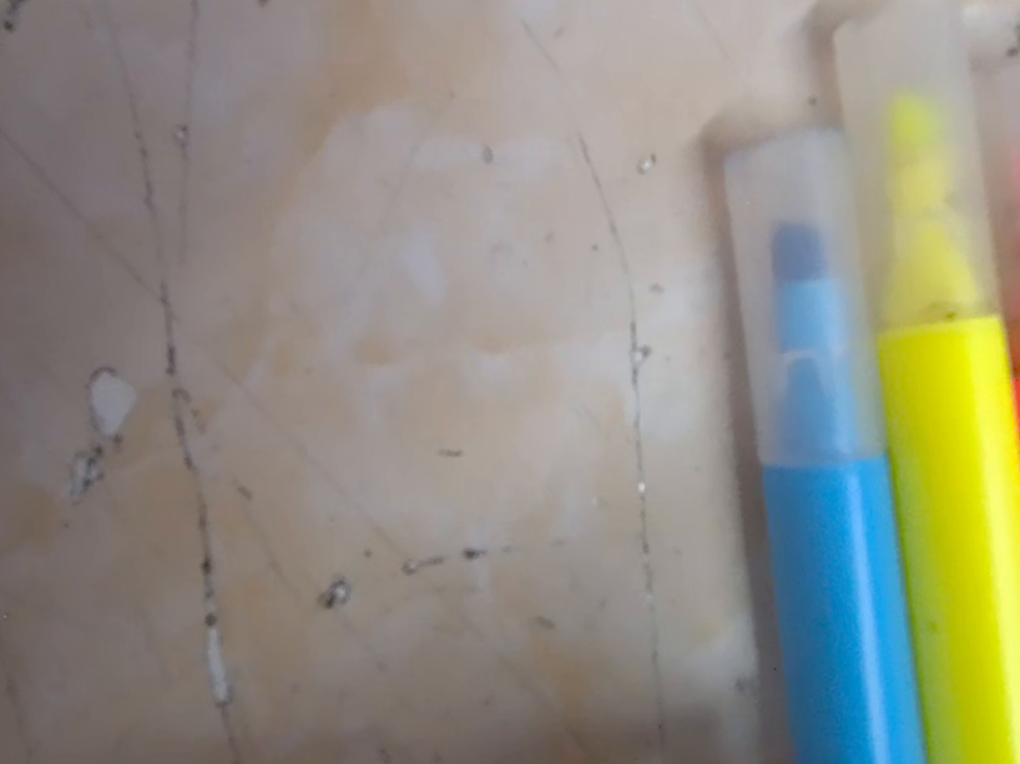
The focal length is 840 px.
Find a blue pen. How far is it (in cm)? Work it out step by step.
Position in the image: (816, 416)
Edge pixels: (771, 550), (897, 534)
Size in pixels = √((897 - 771)² + (550 - 534)²) = 127 px
Physical size ≈ 1.5 cm
Distance from the camera = focal length · physical size / size in pixels = 840 · 1.5 / 127 = 9.9 cm
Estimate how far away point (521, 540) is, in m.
0.105
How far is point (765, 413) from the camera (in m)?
0.102
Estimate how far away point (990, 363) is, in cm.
9.7
